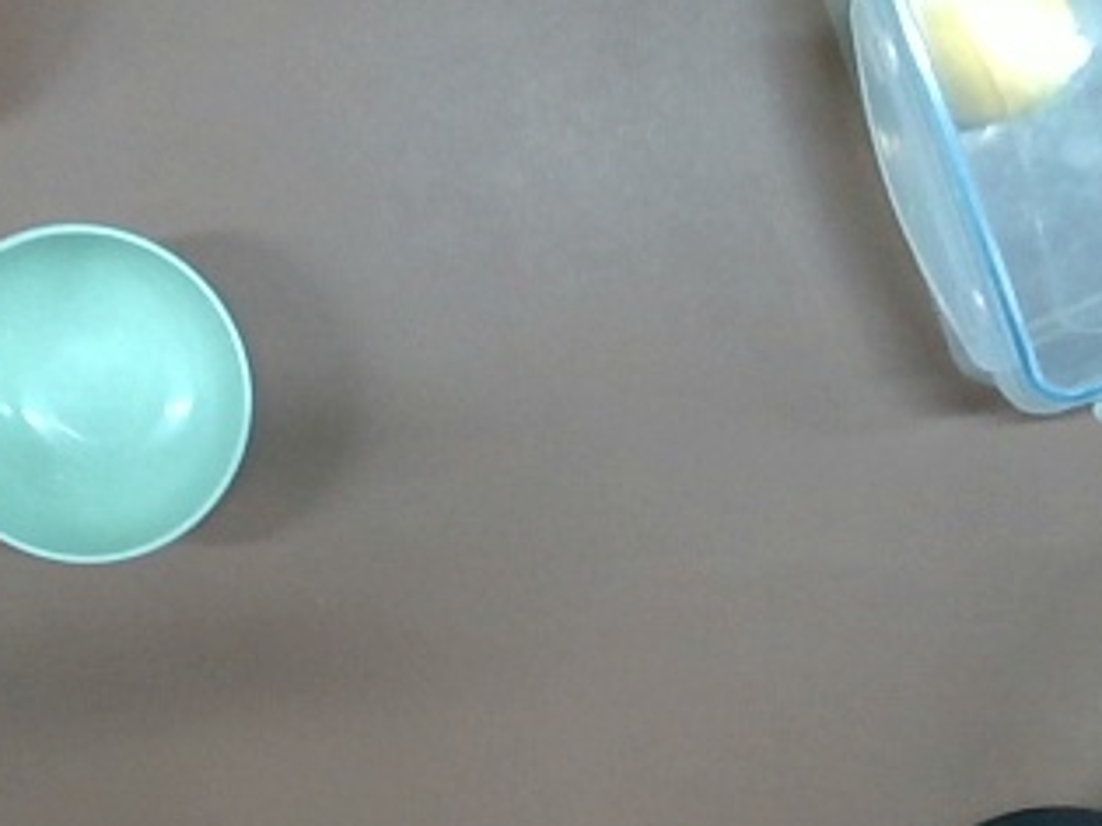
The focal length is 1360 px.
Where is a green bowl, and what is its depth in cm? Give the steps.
Position in the image: (85, 372)
Edge pixels: (82, 225), (82, 561)
Size in the image = 561 - 225 = 336 px
Physical size ≈ 13.9 cm
Depth = focal length * physical size / size in the image = 1360 * 13.9 / 336 = 56.3 cm
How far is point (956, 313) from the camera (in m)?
0.534
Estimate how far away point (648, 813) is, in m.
0.627
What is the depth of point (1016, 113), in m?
0.519
